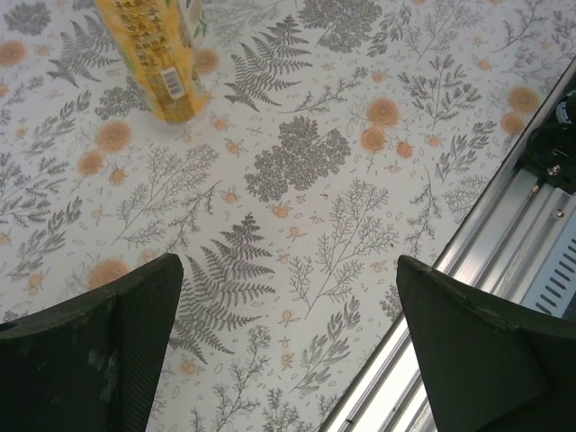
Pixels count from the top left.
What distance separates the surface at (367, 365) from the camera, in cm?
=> 34.4 centimeters from the camera.
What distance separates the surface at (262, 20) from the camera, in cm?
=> 47.4 centimeters from the camera.
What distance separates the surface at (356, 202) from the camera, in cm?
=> 39.5 centimeters from the camera.
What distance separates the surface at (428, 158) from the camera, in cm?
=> 41.3 centimeters from the camera.
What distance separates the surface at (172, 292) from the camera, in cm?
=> 13.5 centimeters from the camera.
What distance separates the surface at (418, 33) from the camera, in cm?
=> 47.0 centimeters from the camera.
